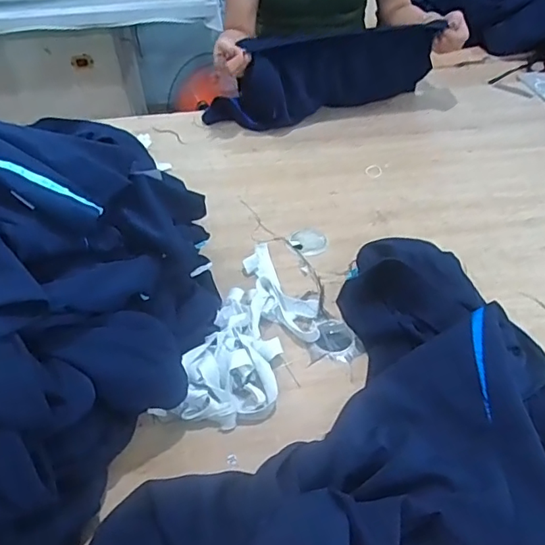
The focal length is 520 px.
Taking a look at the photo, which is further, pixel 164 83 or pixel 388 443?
pixel 164 83

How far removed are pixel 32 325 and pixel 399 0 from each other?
3.656 feet

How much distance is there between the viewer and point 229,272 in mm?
783

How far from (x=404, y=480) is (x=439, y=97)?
0.909 meters

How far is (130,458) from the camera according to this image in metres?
0.573

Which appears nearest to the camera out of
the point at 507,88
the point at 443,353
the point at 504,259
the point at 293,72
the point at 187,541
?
the point at 187,541

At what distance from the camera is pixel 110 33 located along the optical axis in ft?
6.032

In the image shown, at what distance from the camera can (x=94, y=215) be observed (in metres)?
0.522

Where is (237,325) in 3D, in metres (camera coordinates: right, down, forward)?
(-0.045, 0.068, 0.674)

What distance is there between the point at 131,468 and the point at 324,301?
1.073ft

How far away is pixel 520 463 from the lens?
0.489 metres

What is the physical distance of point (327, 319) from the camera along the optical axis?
0.699 meters

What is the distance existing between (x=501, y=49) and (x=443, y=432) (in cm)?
122.3

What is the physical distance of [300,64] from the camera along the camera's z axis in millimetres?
1023

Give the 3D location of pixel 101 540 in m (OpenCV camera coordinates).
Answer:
(-0.149, 0.234, 0.456)

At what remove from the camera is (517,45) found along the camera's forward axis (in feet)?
4.484

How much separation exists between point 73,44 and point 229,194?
131.4 centimetres

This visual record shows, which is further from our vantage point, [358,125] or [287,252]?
[358,125]

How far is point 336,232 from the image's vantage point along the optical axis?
0.847 meters

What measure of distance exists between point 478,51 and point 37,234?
130.7 centimetres

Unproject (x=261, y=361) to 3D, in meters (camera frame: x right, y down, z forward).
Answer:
(-0.013, 0.107, 0.625)

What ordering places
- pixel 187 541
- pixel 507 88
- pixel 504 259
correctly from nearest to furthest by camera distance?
pixel 187 541
pixel 504 259
pixel 507 88

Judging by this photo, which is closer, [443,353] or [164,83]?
[443,353]
